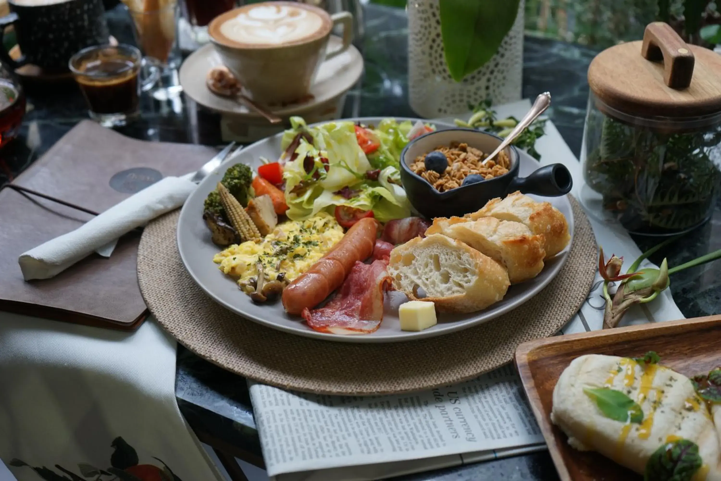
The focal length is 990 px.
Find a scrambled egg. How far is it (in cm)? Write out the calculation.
Pixel: (283, 249)
Endpoints: (221, 269), (342, 229)
Size in the image = sqrt((342 - 221)^2 + (269 - 229)^2) = 127 px
Real size: about 9.8 cm
Distance = focal length * real size / size in the image = 990 * 9.8 / 127 = 76.4 cm
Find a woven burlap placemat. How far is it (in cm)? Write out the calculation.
Pixel: (350, 358)
Endpoints: (163, 326), (556, 329)
Size in the image = sqrt((556 - 163)^2 + (329 - 326)^2) = 393 px
Real size: about 27.4 cm
Distance = focal length * real size / size in the image = 990 * 27.4 / 393 = 69.0 cm
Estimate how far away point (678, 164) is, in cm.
75.8
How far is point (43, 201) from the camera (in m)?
0.837
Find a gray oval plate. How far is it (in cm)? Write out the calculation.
Pixel: (278, 316)
Endpoints: (180, 247), (543, 285)
Size in the image = sqrt((543 - 180)^2 + (285 - 247)^2) = 365 px
Real size: about 26.6 cm
Distance = focal length * real size / size in the image = 990 * 26.6 / 365 = 72.1 cm
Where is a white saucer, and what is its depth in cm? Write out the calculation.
Pixel: (320, 90)
Endpoints: (182, 84), (359, 77)
Size in the image = sqrt((359 - 182)^2 + (84 - 77)^2) = 177 px
Real size: about 17.5 cm
Distance = focal length * real size / size in the image = 990 * 17.5 / 177 = 97.9 cm
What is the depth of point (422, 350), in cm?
68.3
